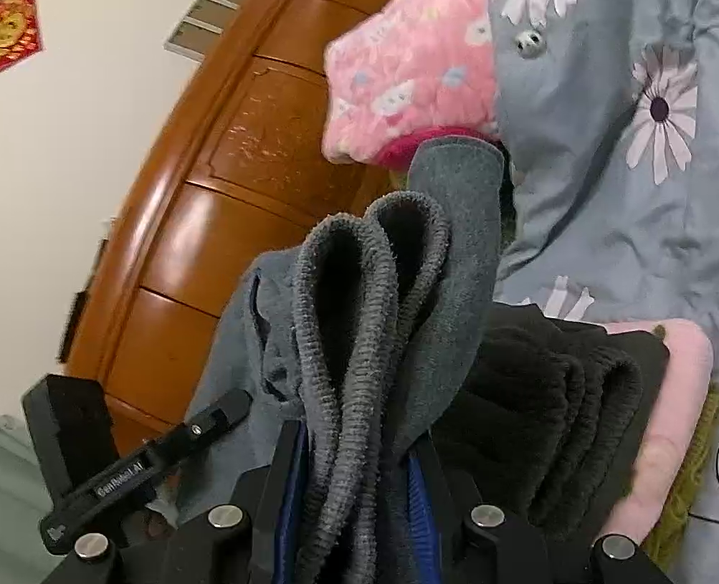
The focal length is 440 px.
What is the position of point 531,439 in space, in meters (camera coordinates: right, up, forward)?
(0.078, -0.065, 0.177)

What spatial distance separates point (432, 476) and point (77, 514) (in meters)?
0.235

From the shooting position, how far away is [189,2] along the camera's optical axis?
97.1 cm

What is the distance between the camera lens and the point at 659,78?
1.117 feet

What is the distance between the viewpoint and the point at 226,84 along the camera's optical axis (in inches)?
35.79

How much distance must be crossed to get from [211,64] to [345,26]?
0.365m

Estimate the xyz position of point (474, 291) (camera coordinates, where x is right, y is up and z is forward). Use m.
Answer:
(0.031, 0.000, 0.116)

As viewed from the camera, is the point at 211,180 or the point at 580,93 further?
the point at 211,180

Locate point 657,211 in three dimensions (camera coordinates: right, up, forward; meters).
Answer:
(0.302, 0.087, 0.363)

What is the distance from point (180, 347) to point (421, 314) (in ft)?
2.872

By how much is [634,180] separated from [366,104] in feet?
1.101

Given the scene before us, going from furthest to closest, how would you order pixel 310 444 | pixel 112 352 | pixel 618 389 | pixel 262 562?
pixel 112 352 > pixel 618 389 > pixel 310 444 > pixel 262 562

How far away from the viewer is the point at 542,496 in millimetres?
178

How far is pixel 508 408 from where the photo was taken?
0.614 ft

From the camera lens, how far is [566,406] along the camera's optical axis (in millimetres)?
178

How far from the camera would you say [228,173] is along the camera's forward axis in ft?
3.010

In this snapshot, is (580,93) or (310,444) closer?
(310,444)

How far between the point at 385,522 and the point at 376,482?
1.3 centimetres

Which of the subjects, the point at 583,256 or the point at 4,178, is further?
the point at 4,178

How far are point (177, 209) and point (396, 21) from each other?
0.621 metres

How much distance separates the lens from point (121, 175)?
986 mm

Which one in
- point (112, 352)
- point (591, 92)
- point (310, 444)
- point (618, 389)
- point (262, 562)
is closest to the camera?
point (262, 562)

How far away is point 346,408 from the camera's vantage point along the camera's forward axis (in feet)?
0.328
